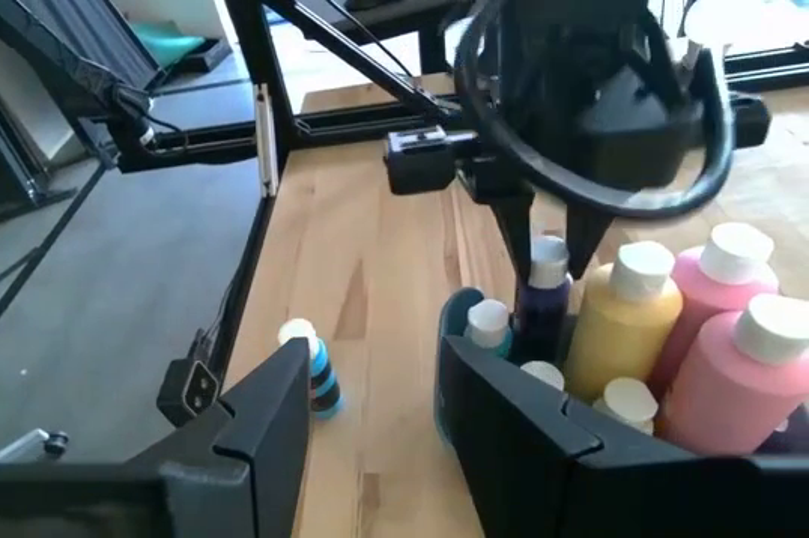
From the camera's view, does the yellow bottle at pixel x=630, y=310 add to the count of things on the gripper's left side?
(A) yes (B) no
(B) no
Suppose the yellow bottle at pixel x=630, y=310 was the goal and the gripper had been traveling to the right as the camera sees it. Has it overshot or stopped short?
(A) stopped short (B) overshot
(A) stopped short
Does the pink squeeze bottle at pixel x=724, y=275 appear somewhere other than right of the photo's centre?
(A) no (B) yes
(A) no
